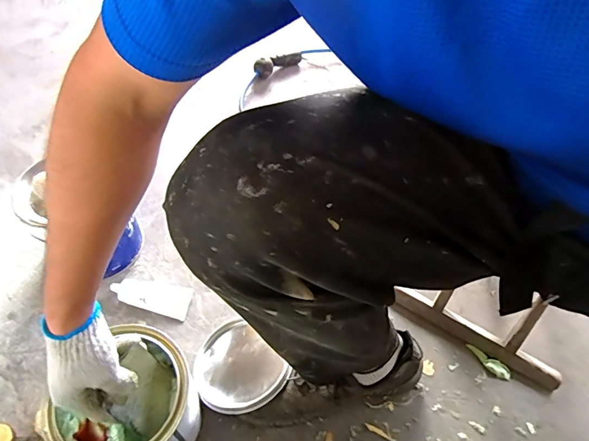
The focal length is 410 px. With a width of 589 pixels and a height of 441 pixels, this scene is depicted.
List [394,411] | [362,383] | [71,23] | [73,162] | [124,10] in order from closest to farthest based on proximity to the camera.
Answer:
[124,10], [73,162], [362,383], [394,411], [71,23]

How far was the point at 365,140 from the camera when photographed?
0.26 m

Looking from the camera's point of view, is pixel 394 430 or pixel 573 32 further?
pixel 394 430

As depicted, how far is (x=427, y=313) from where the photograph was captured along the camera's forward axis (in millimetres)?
692

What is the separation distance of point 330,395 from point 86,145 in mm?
425

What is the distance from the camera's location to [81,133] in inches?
12.20

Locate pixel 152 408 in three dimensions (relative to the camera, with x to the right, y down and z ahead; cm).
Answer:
(-17.0, 22.6, 49.3)

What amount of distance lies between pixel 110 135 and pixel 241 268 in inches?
6.58

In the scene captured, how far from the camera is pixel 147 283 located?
0.69m

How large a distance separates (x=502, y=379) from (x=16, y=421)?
2.338 feet

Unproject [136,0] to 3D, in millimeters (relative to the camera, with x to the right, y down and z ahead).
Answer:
(-96, -134, 253)

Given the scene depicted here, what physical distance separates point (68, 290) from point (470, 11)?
1.212ft

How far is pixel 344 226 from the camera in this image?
0.805ft

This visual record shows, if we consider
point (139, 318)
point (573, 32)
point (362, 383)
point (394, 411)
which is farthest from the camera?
point (139, 318)

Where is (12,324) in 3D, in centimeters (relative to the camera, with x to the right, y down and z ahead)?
(-44.4, 16.4, 64.7)

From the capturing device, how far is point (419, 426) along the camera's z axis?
593 mm

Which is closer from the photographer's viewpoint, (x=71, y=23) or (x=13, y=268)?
(x=13, y=268)

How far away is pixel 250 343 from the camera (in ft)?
2.04

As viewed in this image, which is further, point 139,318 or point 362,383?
point 139,318

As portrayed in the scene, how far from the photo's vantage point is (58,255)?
353mm

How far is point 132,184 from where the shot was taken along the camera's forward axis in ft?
1.18

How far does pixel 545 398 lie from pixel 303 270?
593 millimetres

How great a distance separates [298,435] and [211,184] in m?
0.48
